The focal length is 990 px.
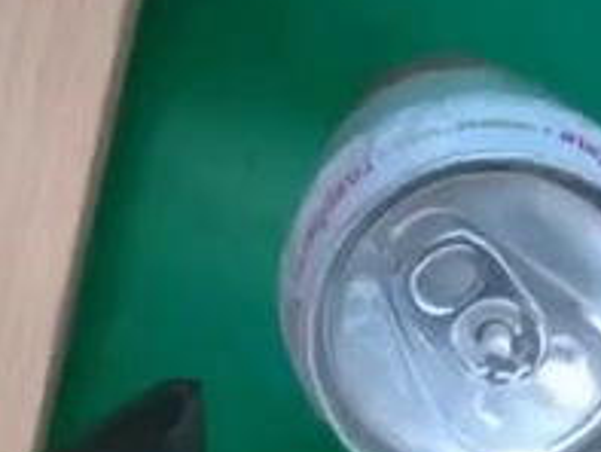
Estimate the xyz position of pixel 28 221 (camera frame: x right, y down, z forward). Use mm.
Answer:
(-59, -1, 225)

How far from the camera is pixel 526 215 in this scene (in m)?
0.141

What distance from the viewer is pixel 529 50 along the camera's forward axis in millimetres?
251

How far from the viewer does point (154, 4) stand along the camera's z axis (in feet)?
0.843

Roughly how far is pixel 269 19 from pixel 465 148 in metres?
0.124

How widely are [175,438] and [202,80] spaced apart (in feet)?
0.588

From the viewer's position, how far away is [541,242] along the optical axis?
14.1cm

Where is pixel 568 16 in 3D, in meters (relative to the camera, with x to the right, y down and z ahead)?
(0.068, -0.053, 0.248)

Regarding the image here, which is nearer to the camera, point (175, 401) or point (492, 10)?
point (175, 401)

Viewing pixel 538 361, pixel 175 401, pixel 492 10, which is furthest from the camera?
pixel 492 10

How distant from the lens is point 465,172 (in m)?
0.141

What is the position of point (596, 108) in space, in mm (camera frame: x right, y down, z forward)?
(77, -30, 252)

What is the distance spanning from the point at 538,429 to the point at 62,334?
0.427ft

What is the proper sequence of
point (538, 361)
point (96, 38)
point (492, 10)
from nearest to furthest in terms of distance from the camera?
point (538, 361) → point (96, 38) → point (492, 10)

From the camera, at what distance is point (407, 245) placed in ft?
0.469

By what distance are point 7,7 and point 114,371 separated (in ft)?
0.356

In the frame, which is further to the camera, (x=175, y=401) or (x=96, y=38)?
(x=96, y=38)

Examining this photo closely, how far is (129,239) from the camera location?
27.1 cm

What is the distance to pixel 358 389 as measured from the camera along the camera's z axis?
146 mm

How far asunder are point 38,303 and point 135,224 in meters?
0.047

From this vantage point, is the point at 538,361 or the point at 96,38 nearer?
the point at 538,361

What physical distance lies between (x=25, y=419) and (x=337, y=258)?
12.3cm

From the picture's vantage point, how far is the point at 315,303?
14.5 centimetres
